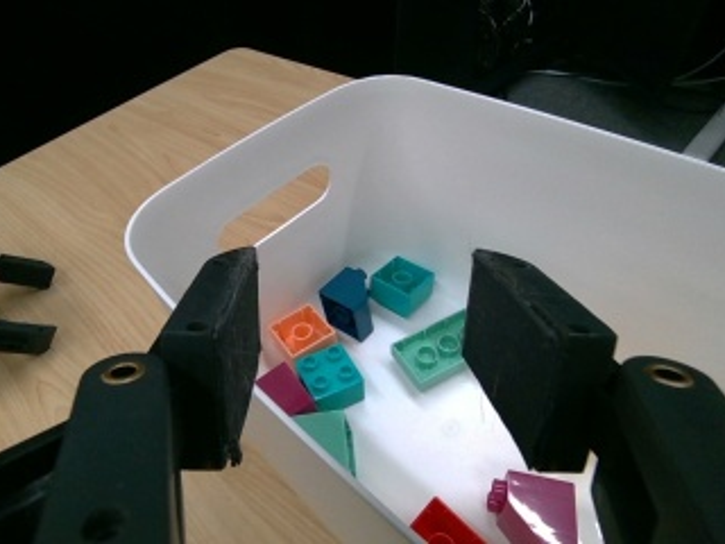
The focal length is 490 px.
Taking the spot at [563, 497] as the reference, the spot at [116, 320] is farther away by 13.2 centimeters.
Looking through the camera, the spot at [96, 409] is about 5.9 centimeters away.
When the spot at [689, 479] and the spot at [458, 391] are compared by camera distance, the farther is the spot at [458, 391].
Comparing the spot at [596, 445] with the spot at [338, 150], the object at greater depth is the spot at [338, 150].
